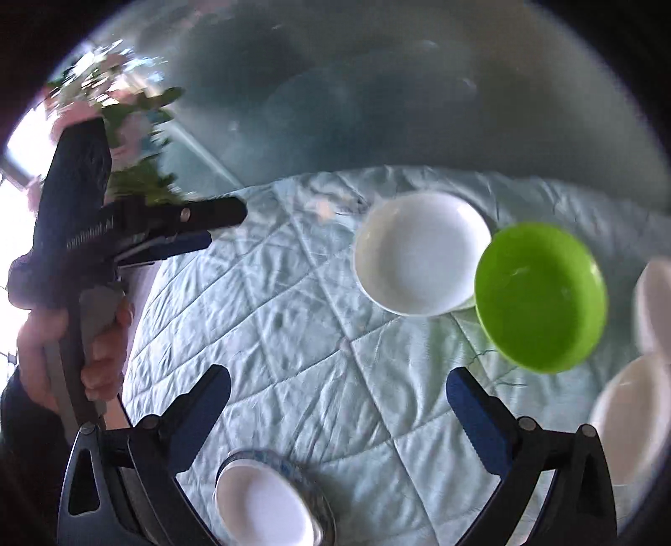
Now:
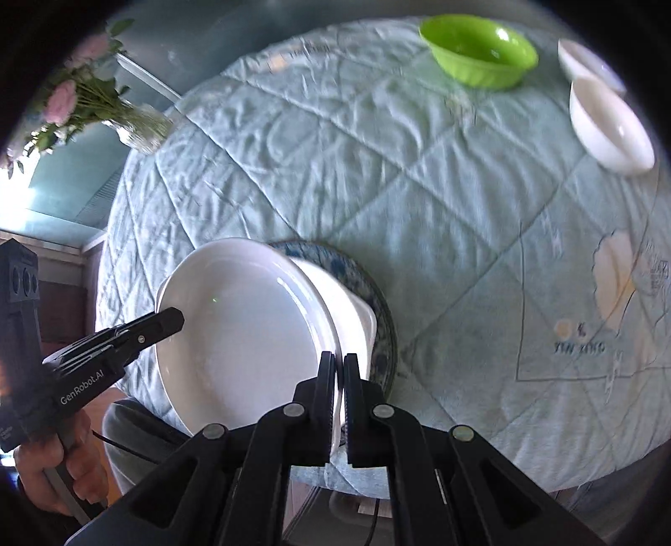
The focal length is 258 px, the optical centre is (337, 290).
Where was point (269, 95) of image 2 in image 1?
[307, 262]
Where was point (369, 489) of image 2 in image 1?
out of view
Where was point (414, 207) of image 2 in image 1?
[385, 474]
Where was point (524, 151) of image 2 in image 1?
hidden
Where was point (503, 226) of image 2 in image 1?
[448, 509]
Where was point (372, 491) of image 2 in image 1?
out of view
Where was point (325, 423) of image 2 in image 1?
on the gripper
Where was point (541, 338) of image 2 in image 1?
out of view
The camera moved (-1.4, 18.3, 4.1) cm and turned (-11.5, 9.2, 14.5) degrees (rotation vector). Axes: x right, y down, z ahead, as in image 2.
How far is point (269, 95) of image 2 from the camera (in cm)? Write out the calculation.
Match in image 1: (307, 262)
Lens distortion: too large to triangulate
Depth: about 26.5 cm
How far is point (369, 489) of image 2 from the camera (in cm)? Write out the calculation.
Match in image 1: out of view, so can't triangulate
Depth: about 17.6 cm
